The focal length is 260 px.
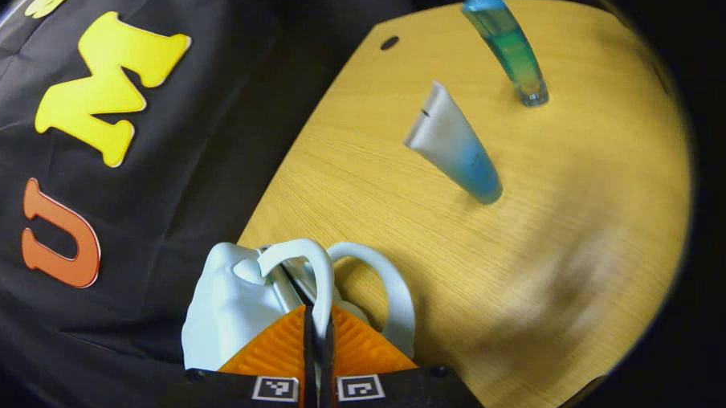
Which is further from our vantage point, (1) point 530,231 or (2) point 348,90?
(2) point 348,90

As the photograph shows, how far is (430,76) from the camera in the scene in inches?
13.26

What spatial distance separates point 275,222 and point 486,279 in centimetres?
38.3

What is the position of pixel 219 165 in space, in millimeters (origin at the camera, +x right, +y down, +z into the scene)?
(-301, -93, 478)

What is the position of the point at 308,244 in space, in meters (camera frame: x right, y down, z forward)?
(-0.032, 0.027, 0.147)

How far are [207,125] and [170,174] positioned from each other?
143 millimetres

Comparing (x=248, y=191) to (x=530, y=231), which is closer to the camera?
(x=530, y=231)

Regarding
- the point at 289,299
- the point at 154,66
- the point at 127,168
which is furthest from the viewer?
the point at 127,168

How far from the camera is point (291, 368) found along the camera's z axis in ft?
0.24

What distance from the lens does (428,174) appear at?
27.9 centimetres

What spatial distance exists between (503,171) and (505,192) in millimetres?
24

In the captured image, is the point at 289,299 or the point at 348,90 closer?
the point at 289,299

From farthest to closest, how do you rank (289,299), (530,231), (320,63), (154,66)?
1. (320,63)
2. (154,66)
3. (530,231)
4. (289,299)

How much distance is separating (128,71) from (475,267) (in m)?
0.67

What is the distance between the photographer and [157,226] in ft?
1.44

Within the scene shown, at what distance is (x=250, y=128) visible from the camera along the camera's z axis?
0.49 meters

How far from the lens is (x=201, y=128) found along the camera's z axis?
0.43 m

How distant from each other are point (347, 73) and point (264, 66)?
19.2cm

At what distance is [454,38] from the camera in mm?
332

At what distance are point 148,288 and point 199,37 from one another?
0.70 m

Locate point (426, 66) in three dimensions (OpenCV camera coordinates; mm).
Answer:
(112, -249, 354)

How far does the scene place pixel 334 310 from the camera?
129 millimetres

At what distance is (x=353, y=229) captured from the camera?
1.052 feet
